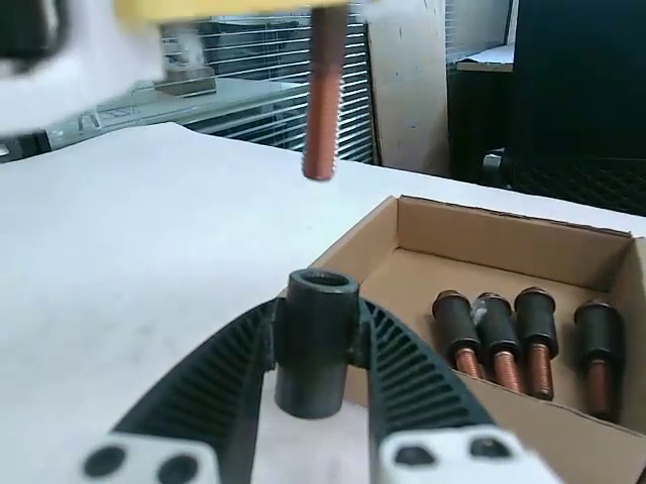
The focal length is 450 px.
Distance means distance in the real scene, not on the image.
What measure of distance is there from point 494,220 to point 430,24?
1.12m

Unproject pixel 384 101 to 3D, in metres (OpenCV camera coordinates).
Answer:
(0.132, -0.359, 1.157)

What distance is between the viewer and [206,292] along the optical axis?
1.004 ft

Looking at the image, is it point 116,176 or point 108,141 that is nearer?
point 116,176

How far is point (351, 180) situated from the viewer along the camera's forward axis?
0.50 metres

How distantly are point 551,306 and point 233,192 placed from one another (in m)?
0.34

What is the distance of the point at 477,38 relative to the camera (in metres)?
1.55

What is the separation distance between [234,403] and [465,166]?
167.5cm

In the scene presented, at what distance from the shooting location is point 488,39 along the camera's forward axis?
1628 mm

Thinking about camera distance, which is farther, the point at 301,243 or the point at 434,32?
the point at 434,32

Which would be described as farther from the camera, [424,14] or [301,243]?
[424,14]

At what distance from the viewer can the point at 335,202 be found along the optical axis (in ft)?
1.46

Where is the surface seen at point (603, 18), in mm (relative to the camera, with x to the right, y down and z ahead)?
(347, -287, 582)

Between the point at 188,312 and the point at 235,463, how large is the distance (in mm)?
217

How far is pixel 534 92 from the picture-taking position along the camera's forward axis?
2.203 ft

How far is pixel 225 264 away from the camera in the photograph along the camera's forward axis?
34.1 centimetres

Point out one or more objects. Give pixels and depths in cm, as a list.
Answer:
- black sleeve (315, 368): 12.0 cm

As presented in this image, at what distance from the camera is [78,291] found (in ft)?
1.01
